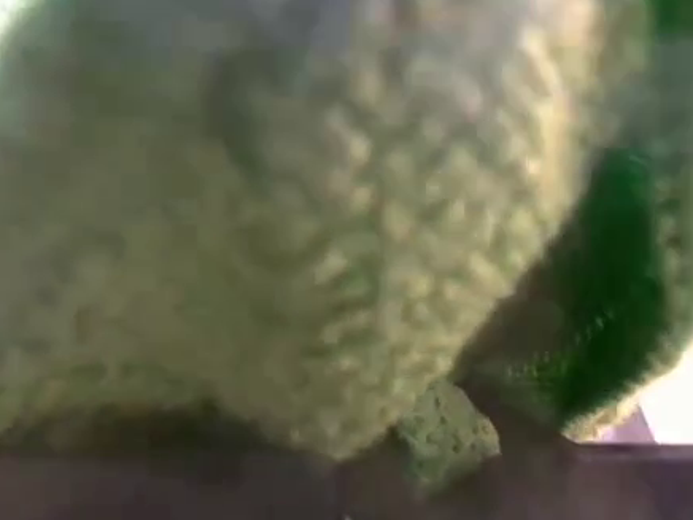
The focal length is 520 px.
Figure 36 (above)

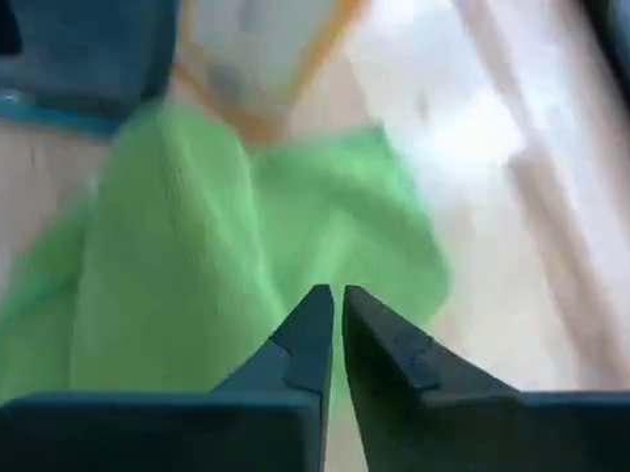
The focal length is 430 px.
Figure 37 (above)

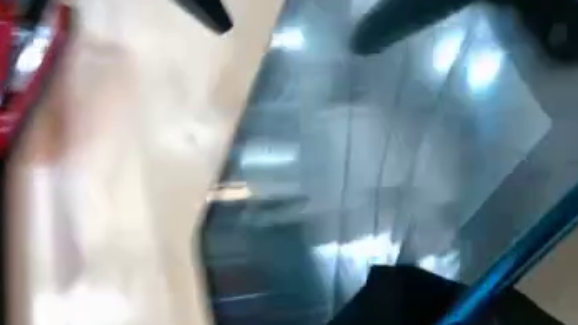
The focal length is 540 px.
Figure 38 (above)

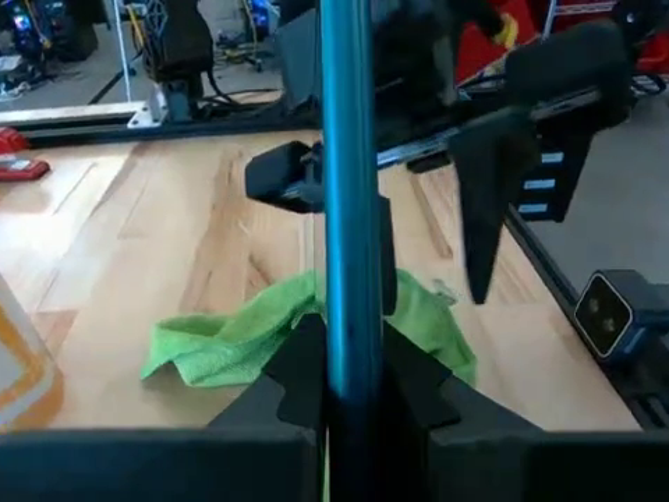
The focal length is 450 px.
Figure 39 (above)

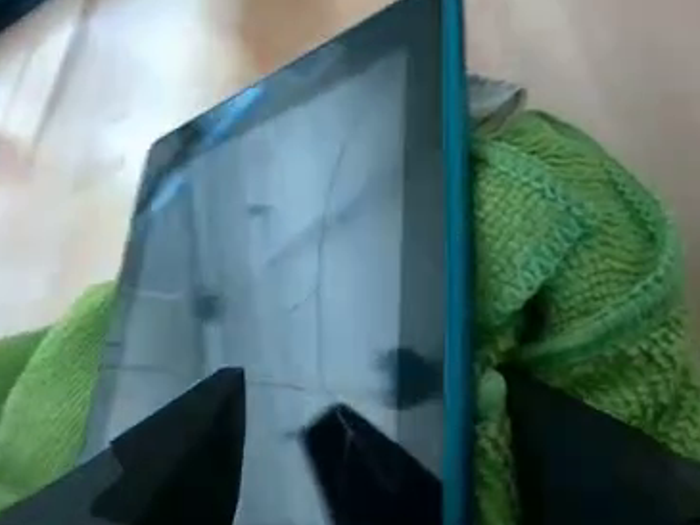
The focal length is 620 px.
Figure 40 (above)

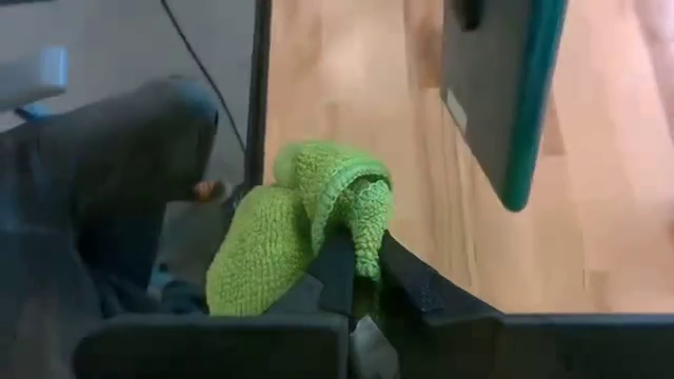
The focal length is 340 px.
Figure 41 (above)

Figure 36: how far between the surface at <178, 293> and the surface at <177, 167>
14 mm
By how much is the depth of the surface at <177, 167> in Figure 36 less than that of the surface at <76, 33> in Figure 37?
169 mm
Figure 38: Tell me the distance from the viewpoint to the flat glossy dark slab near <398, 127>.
116 mm
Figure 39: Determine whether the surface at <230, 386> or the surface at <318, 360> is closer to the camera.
the surface at <318, 360>
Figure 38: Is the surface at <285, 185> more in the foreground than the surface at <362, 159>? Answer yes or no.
no
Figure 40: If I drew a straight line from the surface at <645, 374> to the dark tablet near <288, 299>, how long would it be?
65 mm
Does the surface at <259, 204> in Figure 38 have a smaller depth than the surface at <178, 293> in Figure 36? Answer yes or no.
no
